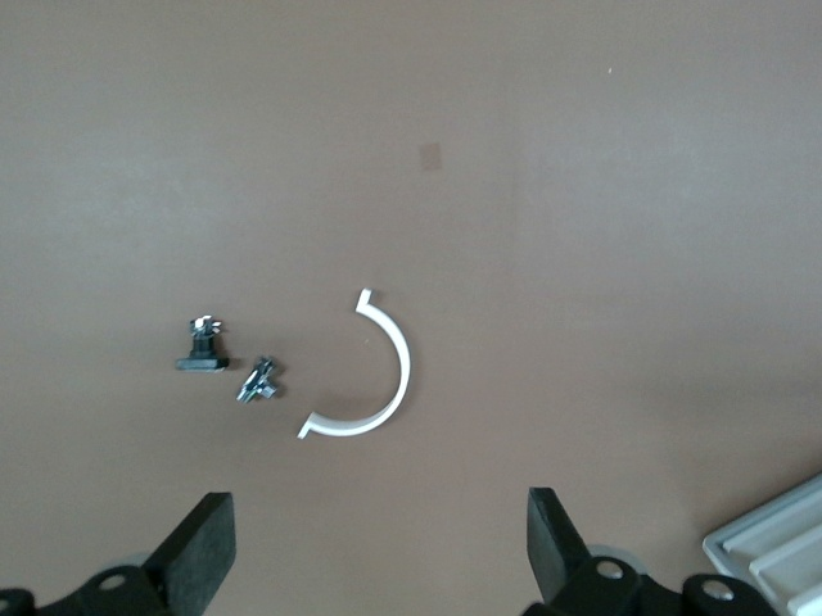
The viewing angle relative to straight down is 8°.
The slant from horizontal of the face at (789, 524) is 64°.
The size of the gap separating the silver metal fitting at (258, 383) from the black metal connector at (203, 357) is 28 mm.
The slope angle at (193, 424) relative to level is 0°.
